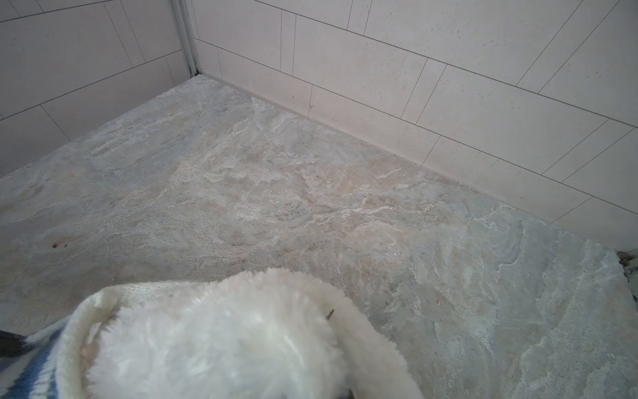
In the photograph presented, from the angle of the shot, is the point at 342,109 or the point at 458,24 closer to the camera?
the point at 458,24

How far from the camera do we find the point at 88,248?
1.154 ft

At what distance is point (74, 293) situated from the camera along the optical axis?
1.032ft

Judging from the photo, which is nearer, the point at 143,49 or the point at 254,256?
the point at 254,256

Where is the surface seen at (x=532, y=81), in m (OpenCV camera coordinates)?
(0.393, -0.219, 0.392)

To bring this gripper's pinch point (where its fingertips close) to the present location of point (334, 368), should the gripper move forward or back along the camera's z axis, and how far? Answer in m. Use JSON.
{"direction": "back", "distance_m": 0.026}

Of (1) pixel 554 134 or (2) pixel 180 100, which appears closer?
(1) pixel 554 134

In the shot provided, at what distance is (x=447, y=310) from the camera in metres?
0.361

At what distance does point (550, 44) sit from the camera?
1.174ft

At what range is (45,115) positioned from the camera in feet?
1.559

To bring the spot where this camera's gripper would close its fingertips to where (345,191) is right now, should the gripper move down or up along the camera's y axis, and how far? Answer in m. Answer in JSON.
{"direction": "up", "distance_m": 0.096}

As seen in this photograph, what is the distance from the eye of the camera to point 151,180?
437 mm

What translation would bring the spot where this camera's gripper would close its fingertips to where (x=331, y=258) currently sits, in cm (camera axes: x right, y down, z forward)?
(4.2, 2.0, 29.4)

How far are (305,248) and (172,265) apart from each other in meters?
0.211

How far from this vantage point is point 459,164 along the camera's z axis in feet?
1.757

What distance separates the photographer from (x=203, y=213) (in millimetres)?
410

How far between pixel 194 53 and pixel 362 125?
55.4cm

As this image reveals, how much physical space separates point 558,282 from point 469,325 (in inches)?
8.89

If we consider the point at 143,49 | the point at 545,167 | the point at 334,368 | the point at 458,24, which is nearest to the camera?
the point at 334,368

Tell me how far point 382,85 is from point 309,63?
0.608 ft

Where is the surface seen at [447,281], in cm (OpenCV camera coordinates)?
(24.4, 10.8, 38.9)

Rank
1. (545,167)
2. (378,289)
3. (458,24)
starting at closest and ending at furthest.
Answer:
(378,289) → (458,24) → (545,167)

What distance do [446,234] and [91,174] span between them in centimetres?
70.1

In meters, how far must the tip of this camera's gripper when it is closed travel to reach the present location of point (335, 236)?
0.324

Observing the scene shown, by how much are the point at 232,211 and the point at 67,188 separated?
301 millimetres

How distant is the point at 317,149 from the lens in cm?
54.6

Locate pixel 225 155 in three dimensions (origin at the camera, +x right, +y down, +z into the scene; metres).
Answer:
(-0.182, -0.124, 0.499)
